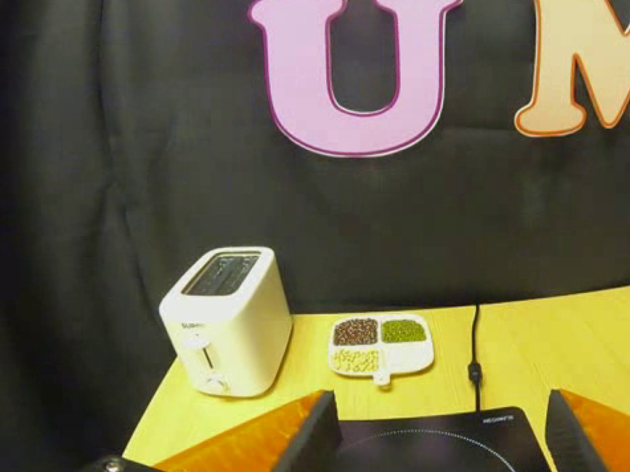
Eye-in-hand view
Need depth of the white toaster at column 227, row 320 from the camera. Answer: ~49.0 cm
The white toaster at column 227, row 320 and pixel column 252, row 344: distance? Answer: ~5.6 cm
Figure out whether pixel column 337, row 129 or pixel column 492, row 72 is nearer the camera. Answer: pixel column 492, row 72
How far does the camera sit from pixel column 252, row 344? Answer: ~52.0 cm
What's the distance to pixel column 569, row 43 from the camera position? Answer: ~44.6 cm
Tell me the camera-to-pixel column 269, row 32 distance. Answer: ~54.5 cm
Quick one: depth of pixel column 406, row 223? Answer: ~62.7 cm
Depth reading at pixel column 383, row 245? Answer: ~65.0 cm
